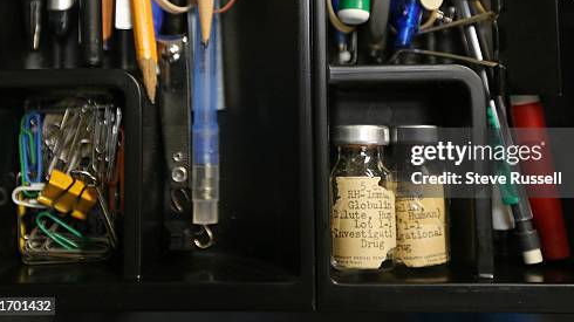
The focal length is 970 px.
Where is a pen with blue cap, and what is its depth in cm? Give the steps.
Pixel: (203, 124)
Endpoints: (196, 12), (205, 225)
Size in pixels = sqrt((205 - 196)^2 + (225 - 12)^2) = 213 px
True size: about 8.4 cm
Distance = focal length * true size / size in pixels = 970 * 8.4 / 213 = 38.3 cm
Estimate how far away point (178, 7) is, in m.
0.382
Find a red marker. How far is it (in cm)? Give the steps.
Pixel: (544, 166)
Endpoints: (525, 96), (558, 259)
Size in pixels = sqrt((558 - 525)^2 + (259 - 96)^2) = 166 px
True size: about 6.4 cm
Distance = focal length * true size / size in pixels = 970 * 6.4 / 166 = 37.4 cm
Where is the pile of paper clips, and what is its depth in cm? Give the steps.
Pixel: (69, 182)
Endpoints: (62, 261), (76, 98)
Size in pixels = sqrt((76 - 62)^2 + (261 - 98)^2) = 164 px
True size: about 6.3 cm
Distance = focal length * true size / size in pixels = 970 * 6.3 / 164 = 37.3 cm
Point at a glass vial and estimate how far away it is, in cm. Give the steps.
Pixel: (361, 200)
Endpoints: (360, 125), (363, 269)
Size in pixels = sqrt((363 - 360)^2 + (269 - 125)^2) = 144 px
True size: about 5.2 cm
Distance = focal length * true size / size in pixels = 970 * 5.2 / 144 = 35.0 cm
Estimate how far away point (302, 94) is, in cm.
35.5
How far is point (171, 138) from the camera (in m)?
0.376
